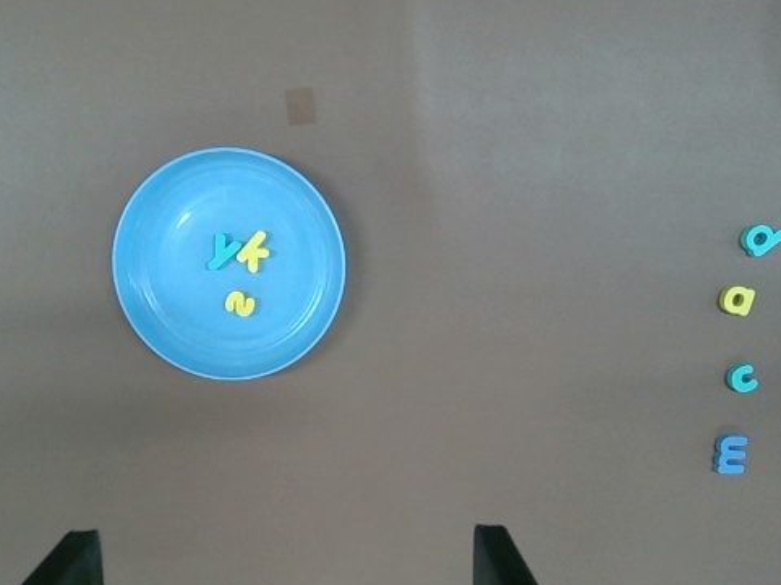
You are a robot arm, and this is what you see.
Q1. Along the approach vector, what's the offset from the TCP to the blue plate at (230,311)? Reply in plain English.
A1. Only counting the approach direction, the blue plate at (230,311) is forward of the fingertip plane by 394 mm.

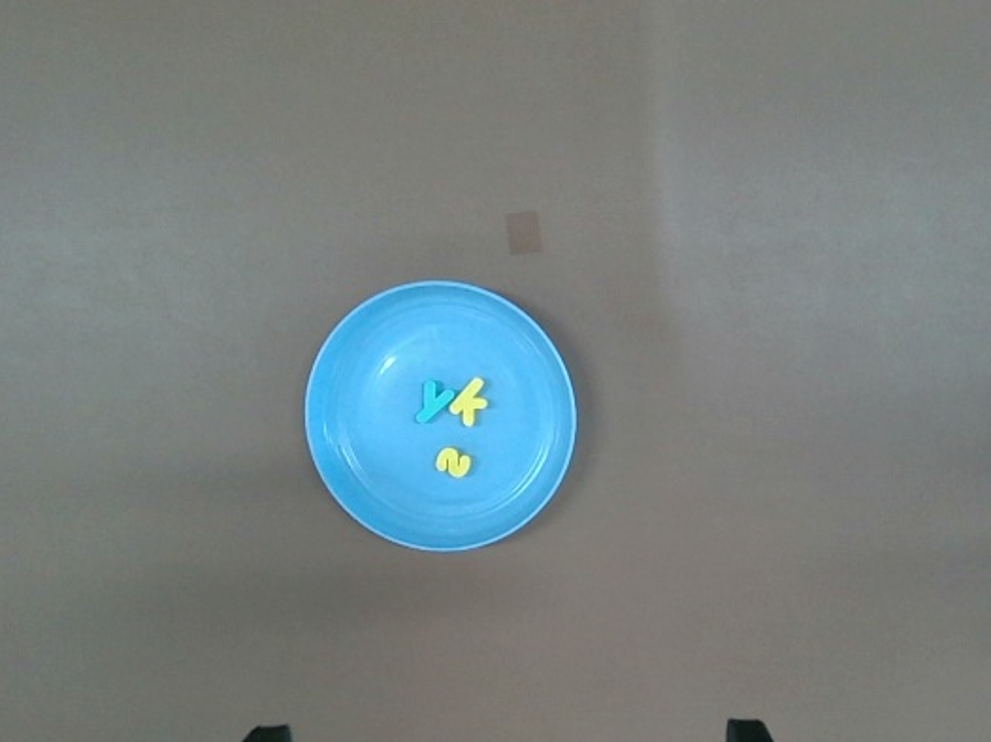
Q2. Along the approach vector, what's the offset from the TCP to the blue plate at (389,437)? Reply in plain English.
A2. Only counting the approach direction, the blue plate at (389,437) is forward of the fingertip plane by 392 mm.

